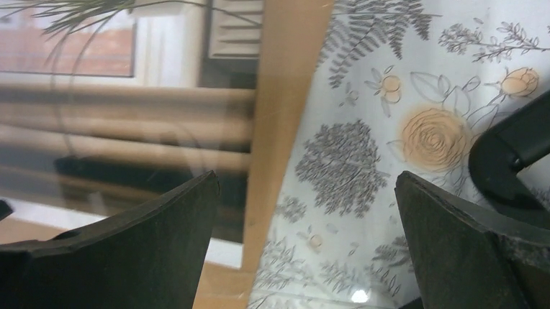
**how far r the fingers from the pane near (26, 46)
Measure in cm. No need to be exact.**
29 cm

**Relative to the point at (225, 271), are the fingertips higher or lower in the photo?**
higher

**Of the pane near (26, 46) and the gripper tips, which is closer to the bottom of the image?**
the gripper tips

